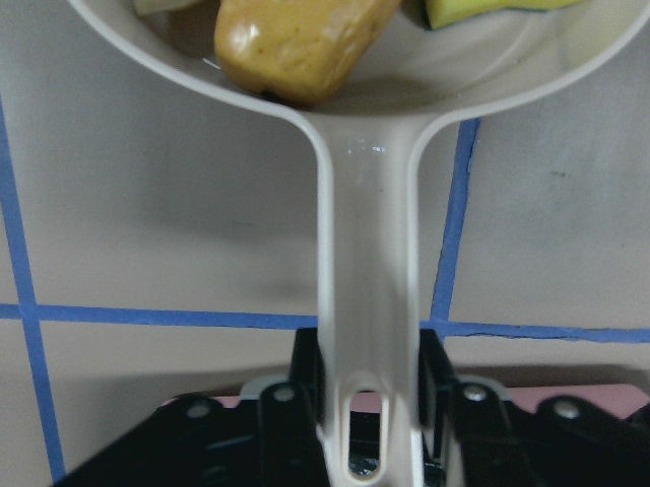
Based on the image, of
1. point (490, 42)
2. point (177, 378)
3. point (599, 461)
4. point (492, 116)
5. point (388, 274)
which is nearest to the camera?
point (599, 461)

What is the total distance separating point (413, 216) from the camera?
139 mm

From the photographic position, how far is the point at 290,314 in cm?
25.4

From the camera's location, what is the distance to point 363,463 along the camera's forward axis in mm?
167

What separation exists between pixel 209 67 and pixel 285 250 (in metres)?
0.102

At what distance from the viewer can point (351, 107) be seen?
17.6 cm

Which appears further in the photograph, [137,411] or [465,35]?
[137,411]

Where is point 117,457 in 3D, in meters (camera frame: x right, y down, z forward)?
(-0.040, 0.040, 0.088)

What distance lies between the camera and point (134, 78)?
221 mm

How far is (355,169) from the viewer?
0.472ft

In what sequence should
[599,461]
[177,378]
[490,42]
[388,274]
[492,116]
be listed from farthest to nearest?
[177,378] → [492,116] → [490,42] → [388,274] → [599,461]

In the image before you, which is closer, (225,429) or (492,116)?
(225,429)

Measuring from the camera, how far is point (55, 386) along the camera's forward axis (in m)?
0.262

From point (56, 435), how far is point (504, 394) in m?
0.268

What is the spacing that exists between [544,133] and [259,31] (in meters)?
0.156

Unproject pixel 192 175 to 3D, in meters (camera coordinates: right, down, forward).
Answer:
(-0.068, -0.034, 0.233)

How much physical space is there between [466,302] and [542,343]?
5.1cm

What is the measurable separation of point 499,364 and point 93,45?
26.4 centimetres

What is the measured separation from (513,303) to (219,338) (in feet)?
0.528

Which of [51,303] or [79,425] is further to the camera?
[79,425]

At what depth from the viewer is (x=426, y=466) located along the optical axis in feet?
0.445

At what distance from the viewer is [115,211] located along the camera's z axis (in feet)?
0.777

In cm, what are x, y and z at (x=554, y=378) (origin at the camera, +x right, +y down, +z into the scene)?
(12.8, 7.8, 26.8)
